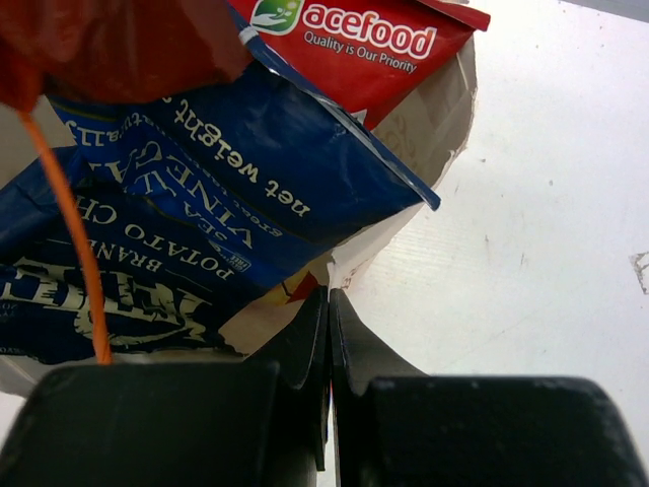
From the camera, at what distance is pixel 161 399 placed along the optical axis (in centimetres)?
3.2

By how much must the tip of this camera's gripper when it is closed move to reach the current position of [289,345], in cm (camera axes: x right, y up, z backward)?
(-0.8, -0.4, 5.9)

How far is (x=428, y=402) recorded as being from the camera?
32mm

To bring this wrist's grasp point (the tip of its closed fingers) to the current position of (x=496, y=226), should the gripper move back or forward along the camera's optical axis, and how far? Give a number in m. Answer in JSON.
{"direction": "forward", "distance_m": 0.259}

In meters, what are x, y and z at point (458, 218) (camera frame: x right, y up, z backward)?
(0.128, 0.032, -0.406)

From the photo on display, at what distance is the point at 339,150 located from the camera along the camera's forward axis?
0.376 ft

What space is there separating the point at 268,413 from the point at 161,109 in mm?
111

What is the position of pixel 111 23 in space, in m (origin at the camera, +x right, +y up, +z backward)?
(-0.047, 0.048, -0.083)

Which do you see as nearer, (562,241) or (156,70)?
(156,70)

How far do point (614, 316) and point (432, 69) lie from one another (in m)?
0.41

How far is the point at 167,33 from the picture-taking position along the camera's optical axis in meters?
0.09

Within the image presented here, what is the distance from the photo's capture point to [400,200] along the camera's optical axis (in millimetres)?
119

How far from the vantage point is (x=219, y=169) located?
0.13 meters

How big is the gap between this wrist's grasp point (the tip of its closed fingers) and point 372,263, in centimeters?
25.5

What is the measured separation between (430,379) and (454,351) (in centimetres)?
40.0

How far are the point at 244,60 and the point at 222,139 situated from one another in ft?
0.08

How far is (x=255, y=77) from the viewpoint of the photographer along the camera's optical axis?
0.359ft

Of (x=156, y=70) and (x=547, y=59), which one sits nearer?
(x=156, y=70)

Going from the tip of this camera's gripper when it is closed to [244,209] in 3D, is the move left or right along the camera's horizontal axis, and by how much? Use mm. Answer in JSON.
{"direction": "left", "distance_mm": 28}

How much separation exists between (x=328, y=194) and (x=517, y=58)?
0.39m

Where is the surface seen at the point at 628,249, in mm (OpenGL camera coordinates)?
(315, 1, -420)

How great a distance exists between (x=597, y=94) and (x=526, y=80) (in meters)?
0.08

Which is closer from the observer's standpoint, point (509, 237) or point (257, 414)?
point (257, 414)

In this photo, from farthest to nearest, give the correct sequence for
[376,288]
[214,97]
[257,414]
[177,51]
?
1. [376,288]
2. [214,97]
3. [177,51]
4. [257,414]

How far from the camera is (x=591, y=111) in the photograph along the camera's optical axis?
418 millimetres

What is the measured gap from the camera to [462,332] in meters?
0.41

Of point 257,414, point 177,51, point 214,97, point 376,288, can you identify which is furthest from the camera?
point 376,288
